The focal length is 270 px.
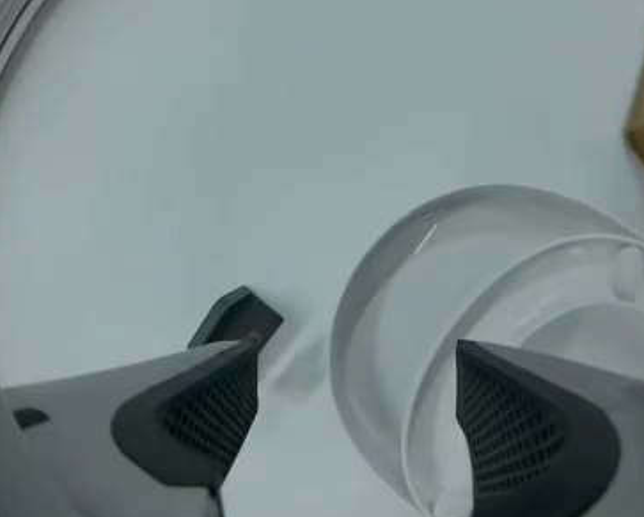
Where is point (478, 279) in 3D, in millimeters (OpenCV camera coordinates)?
(176, 28, 274)

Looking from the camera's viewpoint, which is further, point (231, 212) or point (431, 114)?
point (231, 212)

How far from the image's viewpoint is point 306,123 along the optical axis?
1.564 ft

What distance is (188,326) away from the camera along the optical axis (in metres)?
0.563

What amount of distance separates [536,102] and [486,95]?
0.116 metres

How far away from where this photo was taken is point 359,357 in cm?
28.4

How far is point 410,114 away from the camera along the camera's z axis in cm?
43.7

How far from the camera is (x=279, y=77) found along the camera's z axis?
1.570ft

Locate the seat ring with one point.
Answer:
(581, 286)

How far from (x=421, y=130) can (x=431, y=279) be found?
309 mm

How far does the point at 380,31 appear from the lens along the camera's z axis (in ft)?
1.407

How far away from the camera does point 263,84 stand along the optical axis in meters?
0.486

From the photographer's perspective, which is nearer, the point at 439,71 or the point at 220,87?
the point at 439,71

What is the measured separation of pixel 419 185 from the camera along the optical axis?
449 mm

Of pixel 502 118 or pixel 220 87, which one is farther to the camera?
pixel 220 87

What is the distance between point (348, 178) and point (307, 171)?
7.9cm

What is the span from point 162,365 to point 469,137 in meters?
0.539

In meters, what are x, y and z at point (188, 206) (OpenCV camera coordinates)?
(-0.285, -0.103, 0.538)
